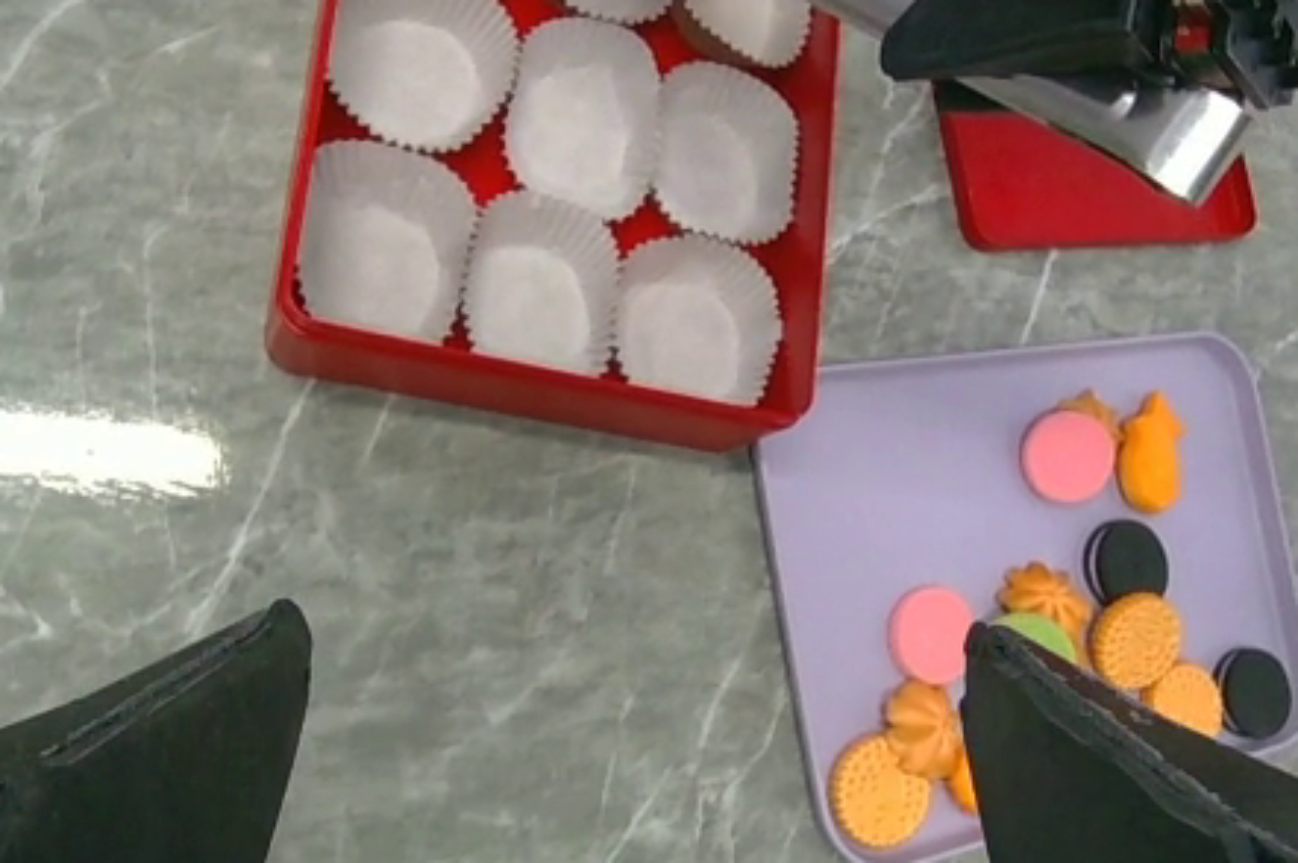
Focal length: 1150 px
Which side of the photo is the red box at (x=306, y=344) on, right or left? left
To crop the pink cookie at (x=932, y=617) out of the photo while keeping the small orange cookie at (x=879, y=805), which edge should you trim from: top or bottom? top
